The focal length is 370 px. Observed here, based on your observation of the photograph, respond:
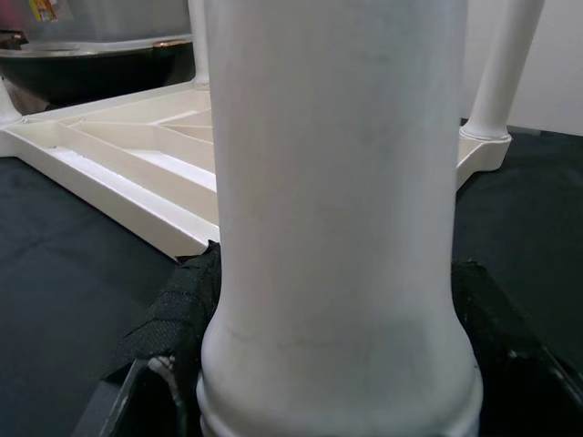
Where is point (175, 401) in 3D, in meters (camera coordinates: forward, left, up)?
(0.060, 0.019, -0.029)

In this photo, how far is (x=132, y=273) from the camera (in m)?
0.255

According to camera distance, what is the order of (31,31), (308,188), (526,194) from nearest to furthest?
(308,188) → (526,194) → (31,31)

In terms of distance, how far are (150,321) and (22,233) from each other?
30.3 centimetres

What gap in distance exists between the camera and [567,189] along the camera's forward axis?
1.133 ft

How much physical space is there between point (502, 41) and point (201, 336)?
1.498 feet

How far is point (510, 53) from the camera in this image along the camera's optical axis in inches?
15.37

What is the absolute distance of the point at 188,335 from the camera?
0.064 metres

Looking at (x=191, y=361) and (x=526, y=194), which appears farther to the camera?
(x=526, y=194)

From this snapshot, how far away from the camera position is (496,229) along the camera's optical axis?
0.953ft

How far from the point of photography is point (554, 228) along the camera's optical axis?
29.1cm

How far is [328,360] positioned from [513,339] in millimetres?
31

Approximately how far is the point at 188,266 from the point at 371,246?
0.148ft

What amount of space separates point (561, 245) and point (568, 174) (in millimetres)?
145

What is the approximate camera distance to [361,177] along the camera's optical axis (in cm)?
5.5

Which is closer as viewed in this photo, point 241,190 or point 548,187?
point 241,190

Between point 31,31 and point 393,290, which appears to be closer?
point 393,290

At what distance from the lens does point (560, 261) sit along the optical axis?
25.6 cm

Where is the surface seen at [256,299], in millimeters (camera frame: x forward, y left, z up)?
(57, 6, -12)

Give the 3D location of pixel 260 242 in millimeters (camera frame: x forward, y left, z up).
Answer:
(56, 5, -3)

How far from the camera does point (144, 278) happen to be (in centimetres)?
25.0

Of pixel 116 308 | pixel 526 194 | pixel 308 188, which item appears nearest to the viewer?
pixel 308 188
